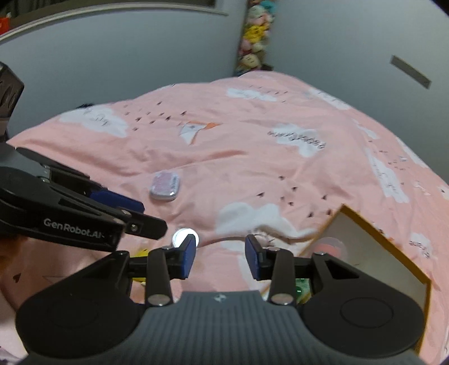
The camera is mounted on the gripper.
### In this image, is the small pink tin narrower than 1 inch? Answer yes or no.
no

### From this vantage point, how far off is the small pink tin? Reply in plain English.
14.3 inches from the camera.

